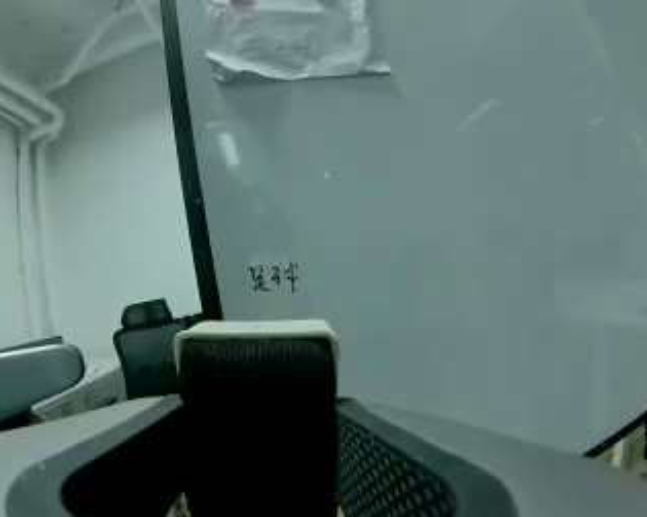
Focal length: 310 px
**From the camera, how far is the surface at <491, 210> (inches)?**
13.5 in

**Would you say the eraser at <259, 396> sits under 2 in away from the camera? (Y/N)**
N

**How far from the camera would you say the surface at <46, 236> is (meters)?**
2.022 m

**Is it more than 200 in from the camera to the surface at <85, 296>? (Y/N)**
N

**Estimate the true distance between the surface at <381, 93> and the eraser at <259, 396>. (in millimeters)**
343 mm

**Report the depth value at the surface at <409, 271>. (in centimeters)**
32.5 cm

